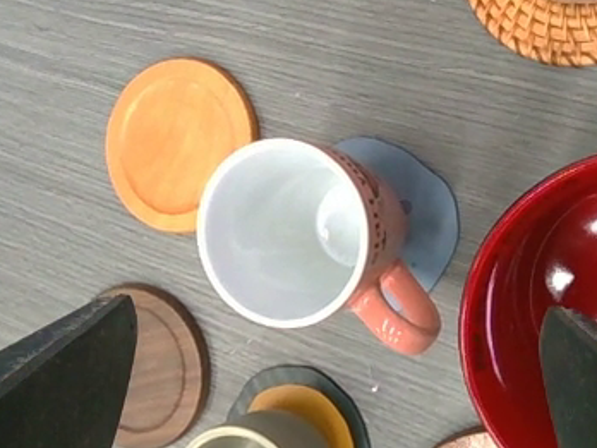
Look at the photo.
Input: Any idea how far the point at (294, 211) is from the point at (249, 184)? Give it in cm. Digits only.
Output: 2.2
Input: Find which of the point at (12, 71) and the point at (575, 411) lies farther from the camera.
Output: point at (12, 71)
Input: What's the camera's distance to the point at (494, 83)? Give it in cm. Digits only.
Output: 32.4
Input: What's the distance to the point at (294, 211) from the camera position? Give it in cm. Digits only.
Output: 29.1
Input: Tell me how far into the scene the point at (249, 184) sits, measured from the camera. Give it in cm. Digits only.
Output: 28.1
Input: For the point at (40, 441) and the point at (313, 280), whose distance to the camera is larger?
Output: point at (313, 280)
